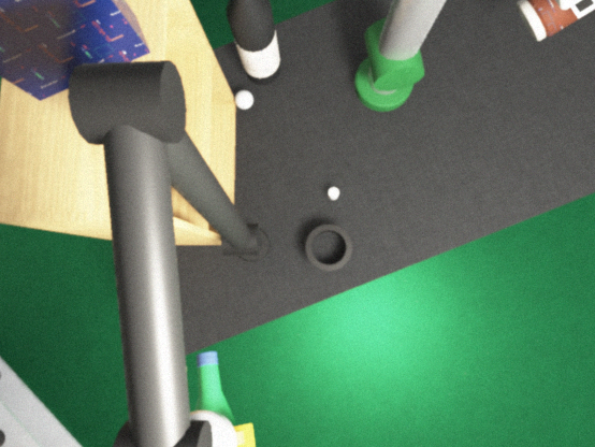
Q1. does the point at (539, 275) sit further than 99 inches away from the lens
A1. Nope.

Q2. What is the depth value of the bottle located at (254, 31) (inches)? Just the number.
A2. 30.9

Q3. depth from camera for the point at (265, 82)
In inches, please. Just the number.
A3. 39.3

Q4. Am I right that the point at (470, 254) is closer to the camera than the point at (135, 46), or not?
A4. Nope.

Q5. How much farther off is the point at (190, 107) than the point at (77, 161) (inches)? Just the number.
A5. 9.9

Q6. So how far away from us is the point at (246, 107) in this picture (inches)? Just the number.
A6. 38.8

